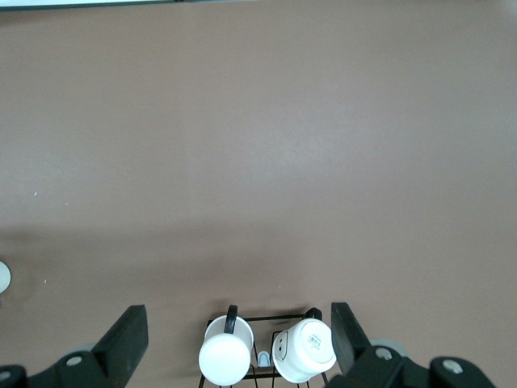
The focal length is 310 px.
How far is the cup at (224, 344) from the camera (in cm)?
55.5
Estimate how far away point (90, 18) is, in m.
0.61
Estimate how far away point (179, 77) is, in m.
0.62
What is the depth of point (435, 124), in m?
0.64
